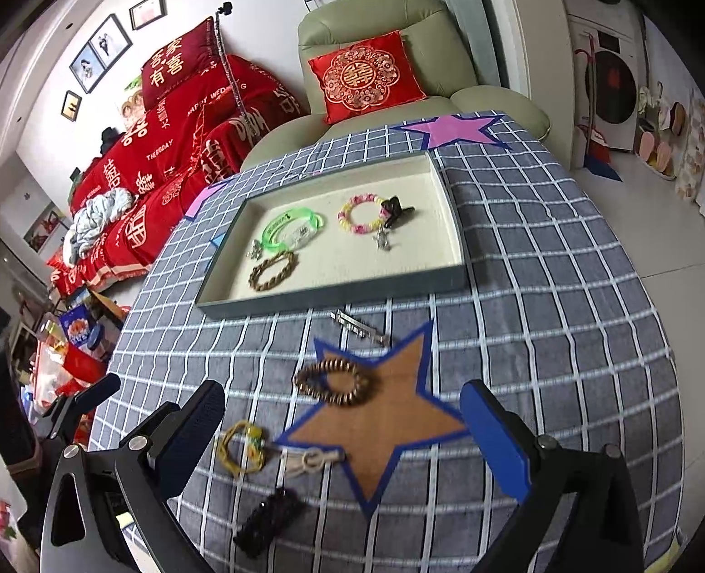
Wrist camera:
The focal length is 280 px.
Along the viewing direction, how far away is the spot at (190, 131)?
Options: 810 mm | 1323 mm | 2163 mm | 495 mm

1323 mm

Along the viewing direction, how far away is the spot at (449, 94)?
Options: 272 mm | 913 mm | 499 mm | 149 mm

913 mm

Along the viewing direction, how far away is the spot at (206, 480)?
Options: 110 mm | 189 mm

189 mm

Along the viewing direction, how far away is the spot at (147, 336)?
Options: 162 mm | 349 mm | 750 mm | 1612 mm

349 mm

Along the viewing direction, how far away is the spot at (447, 253)?
Options: 128 mm | 265 mm

265 mm

Along the viewing direction, how far away is the spot at (426, 416)?
Options: 1230 mm | 344 mm | 182 mm | 650 mm

182 mm

What's the as-the-crow-flies distance from the spot at (449, 94) to the spot at (206, 480)?
Options: 1341 mm | 1987 mm

1341 mm

